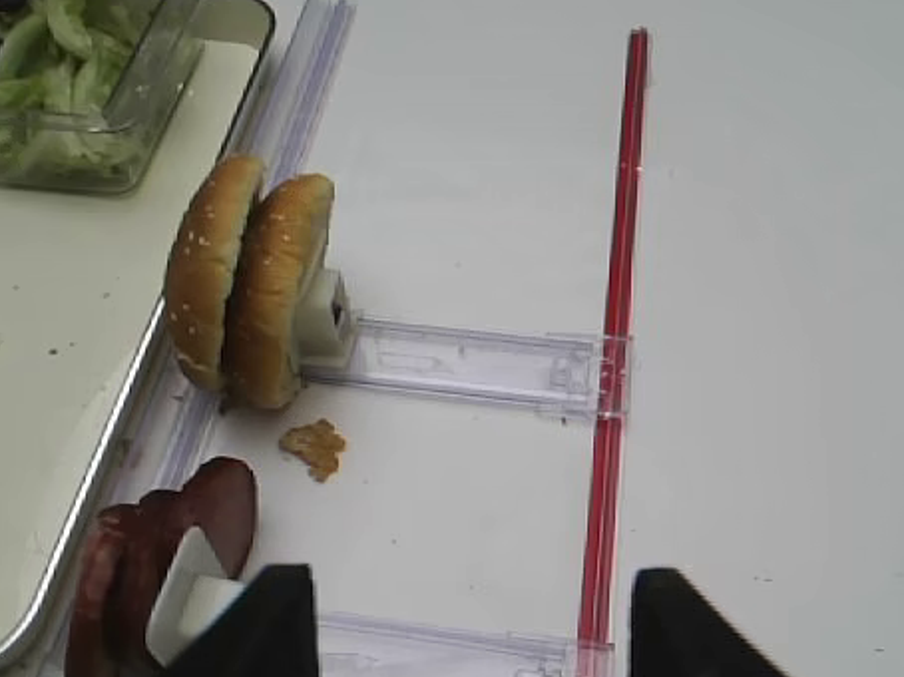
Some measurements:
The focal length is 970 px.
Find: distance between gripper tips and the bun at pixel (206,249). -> Approximately 231 millimeters.
